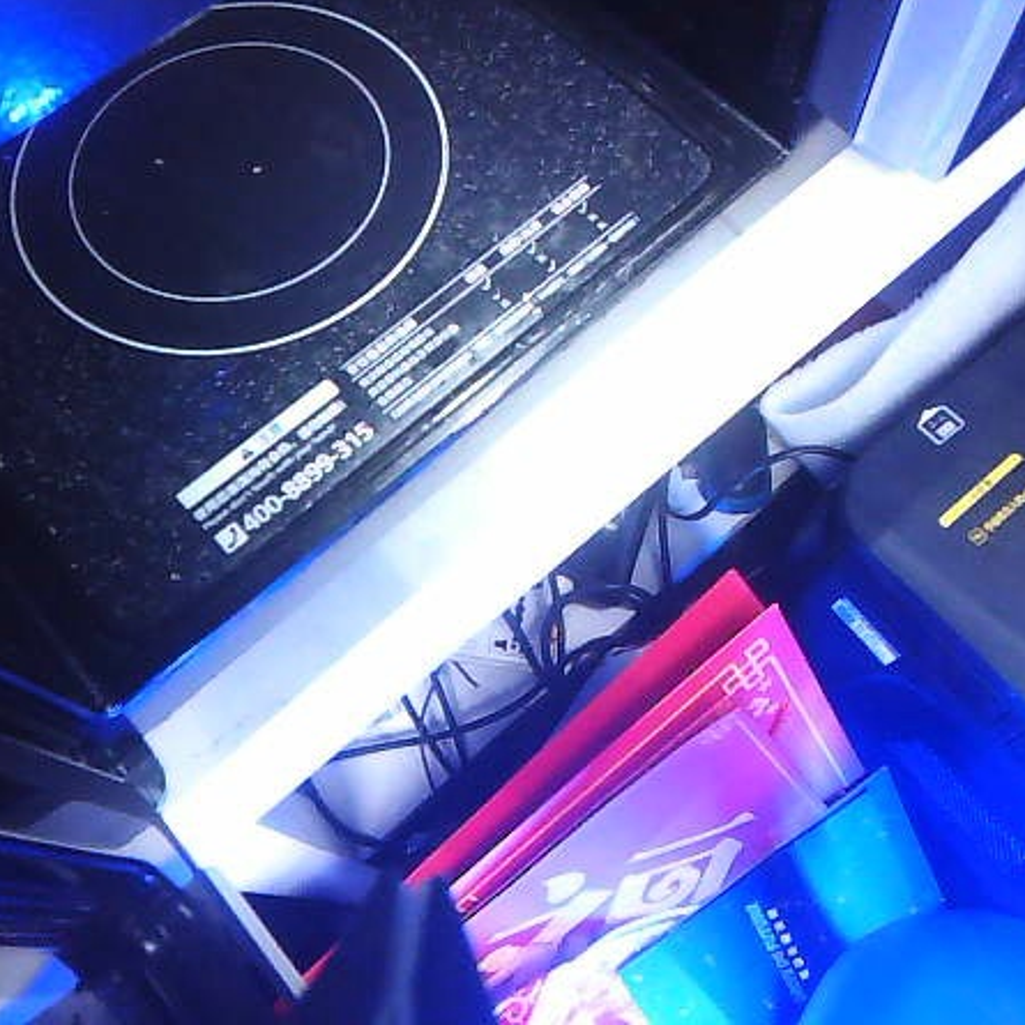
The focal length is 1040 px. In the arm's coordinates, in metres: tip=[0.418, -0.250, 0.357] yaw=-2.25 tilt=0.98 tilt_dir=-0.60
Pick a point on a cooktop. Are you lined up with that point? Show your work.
Cooktop: pixel (97, 390)
Spot straight below the gripper: (554, 973)
Error right in the picture ≈ -0.152 m
Error up in the picture ≈ 0.170 m
Picture right, in the arm's axes = (cos(yaw), sin(yaw)) = (cos(-2.25), sin(-2.25)) = (-0.628, -0.778)
Picture up, in the arm's axes = (-sin(yaw), cos(yaw)) = (0.778, -0.628)
Move = error right * picture right + error up * picture up = -0.152 * (-0.628, -0.778) + 0.170 * (0.778, -0.628) = (0.228, 0.011) m
Target = tip + move = (0.418, -0.250) + (0.228, 0.011) = (0.646, -0.239) m
Length of the move = sqrt(0.228^2 + 0.011^2) = 0.228 m
Lined up (within 0.02 m)? 0.228 >= 0.02, so no
